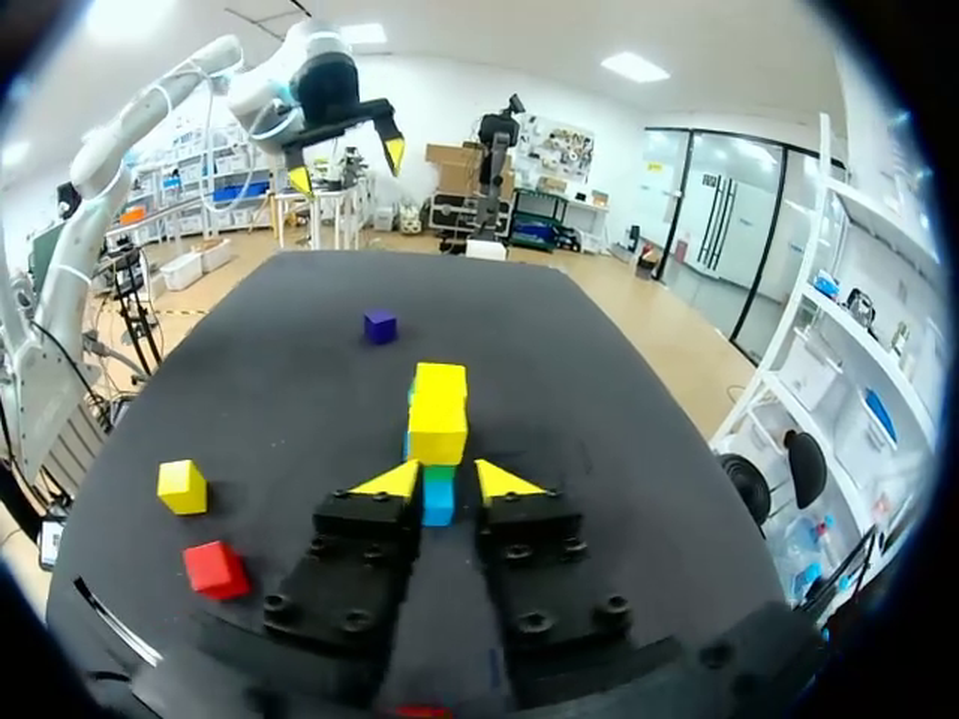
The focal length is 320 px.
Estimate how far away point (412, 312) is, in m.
0.450
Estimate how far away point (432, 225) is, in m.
3.549
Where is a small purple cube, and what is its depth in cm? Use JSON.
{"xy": [378, 321], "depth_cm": 36.5}
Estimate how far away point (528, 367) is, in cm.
37.3
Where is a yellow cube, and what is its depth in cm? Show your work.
Pixel: (438, 423)
Opposite edges: (409, 430), (466, 430)
Span in pixels = 466 − 409 = 57 px
Physical span ≈ 3.0 cm
Distance = focal length × physical span ÷ span in pixels = 320 × 3.0 ÷ 57 = 16.8 cm
